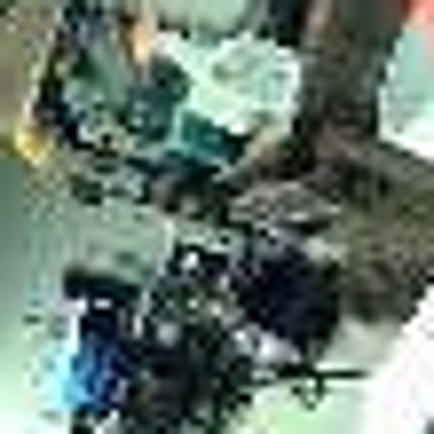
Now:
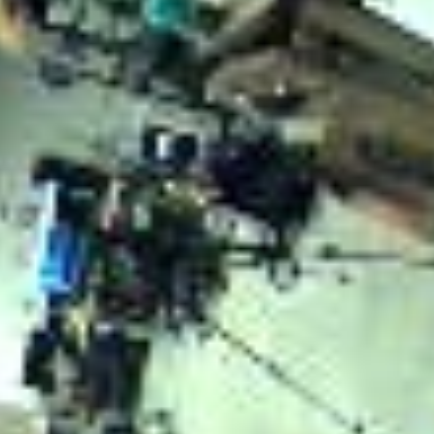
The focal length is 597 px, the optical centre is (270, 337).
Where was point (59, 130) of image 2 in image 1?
[89, 244]
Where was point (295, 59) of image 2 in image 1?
[314, 188]
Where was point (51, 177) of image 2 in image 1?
[80, 289]
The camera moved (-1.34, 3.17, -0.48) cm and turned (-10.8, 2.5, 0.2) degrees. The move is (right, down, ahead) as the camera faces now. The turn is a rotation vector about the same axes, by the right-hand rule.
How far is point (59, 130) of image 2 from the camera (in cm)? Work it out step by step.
Same point in image 1: (89, 244)
Lens distortion: too large to triangulate
Depth by eye ≈ 499.3 cm
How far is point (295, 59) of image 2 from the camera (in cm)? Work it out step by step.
Same point in image 1: (314, 188)
Lens distortion: too large to triangulate
Depth by eye ≈ 101.1 cm
